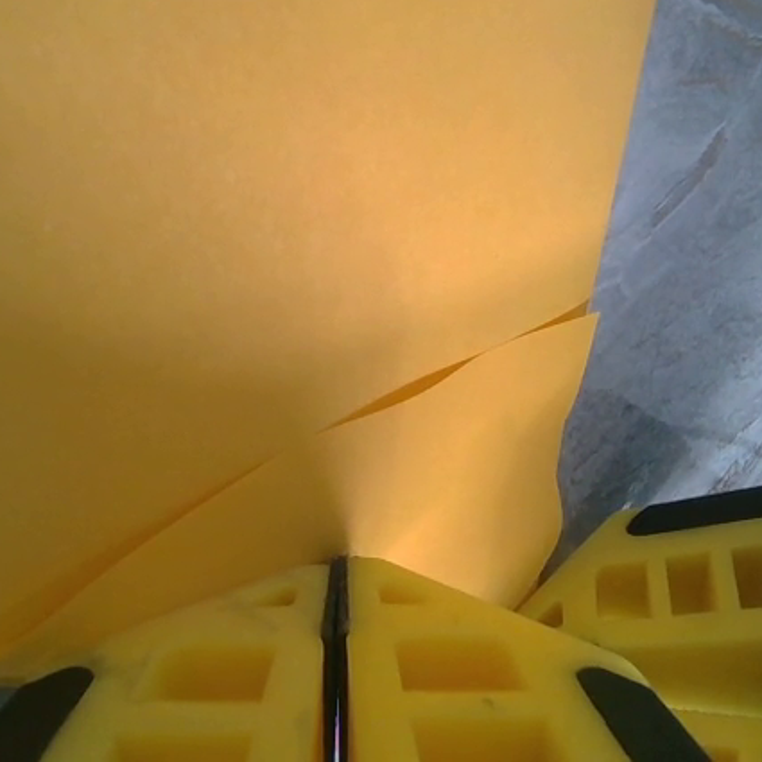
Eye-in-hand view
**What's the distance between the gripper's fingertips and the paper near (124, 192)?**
The paper near (124, 192) is 6.2 centimetres away.

